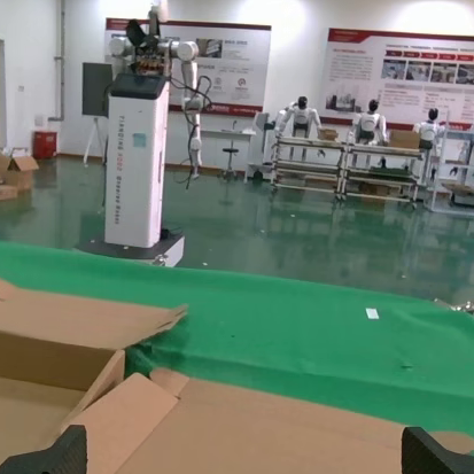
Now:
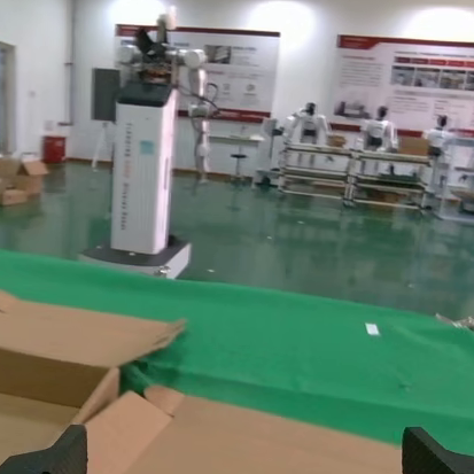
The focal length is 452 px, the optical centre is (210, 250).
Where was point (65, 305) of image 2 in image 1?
[65, 293]
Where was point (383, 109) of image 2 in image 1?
[375, 103]
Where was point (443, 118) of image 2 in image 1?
[434, 112]
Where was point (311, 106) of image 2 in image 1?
[303, 99]
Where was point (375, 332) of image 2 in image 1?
[376, 316]
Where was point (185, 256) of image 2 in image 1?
[180, 248]
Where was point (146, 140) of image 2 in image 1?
[139, 133]
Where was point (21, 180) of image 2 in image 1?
[12, 176]
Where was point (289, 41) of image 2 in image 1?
[280, 35]
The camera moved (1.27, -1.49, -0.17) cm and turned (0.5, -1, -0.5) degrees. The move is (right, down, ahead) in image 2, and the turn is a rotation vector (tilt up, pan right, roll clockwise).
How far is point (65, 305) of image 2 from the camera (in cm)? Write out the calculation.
In image 1: (65, 293)
Lens distortion: small
Corrected for the turn = (65, 293) rotated by (-0.5, 1, 0.5) degrees = (73, 296)
Parallax in y = 296 - 305 = -9 px, too small to triangulate
Depth by eye: about 69.7 cm
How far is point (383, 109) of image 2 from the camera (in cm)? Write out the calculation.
In image 1: (375, 103)
Lens distortion: small
Corrected for the turn = (375, 103) rotated by (-0.5, 1, 0.5) degrees = (385, 108)
Parallax in x = 385 - 383 = 2 px, too small to triangulate
Depth by eye: about 588.8 cm
